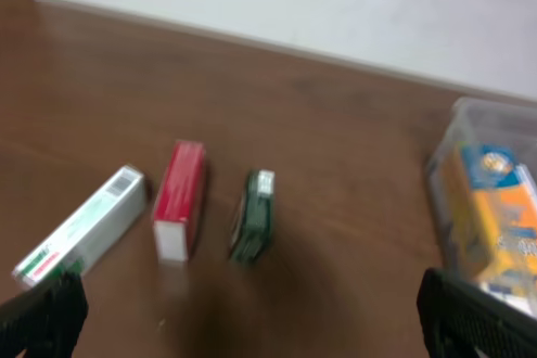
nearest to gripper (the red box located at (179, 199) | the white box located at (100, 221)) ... the red box
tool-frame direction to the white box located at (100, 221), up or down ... down
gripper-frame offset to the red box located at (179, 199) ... left: 5.3 cm, down: 8.2 cm and forward: 17.8 cm
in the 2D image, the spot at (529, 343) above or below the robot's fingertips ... below
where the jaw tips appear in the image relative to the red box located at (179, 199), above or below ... below
